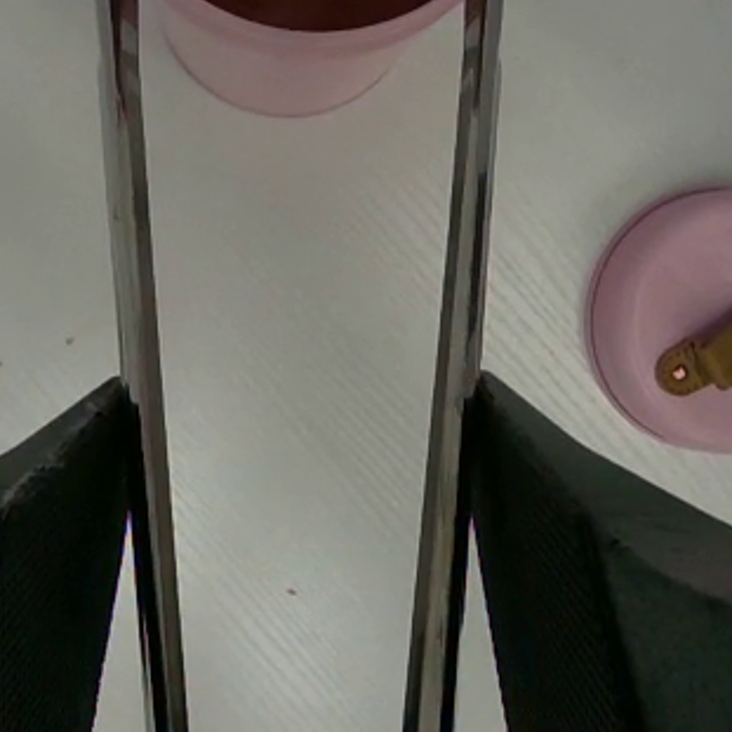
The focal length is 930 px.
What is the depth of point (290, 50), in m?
0.22
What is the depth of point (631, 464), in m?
0.39
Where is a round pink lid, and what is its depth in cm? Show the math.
Location: (679, 276)
Edges: (724, 191), (724, 450)
Span in pixels = 450 − 191 = 259 px
Physical span ≈ 10.3 cm
Distance from the camera = focal length × physical span / span in pixels = 930 × 10.3 / 259 = 37.0 cm
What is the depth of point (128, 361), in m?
0.36
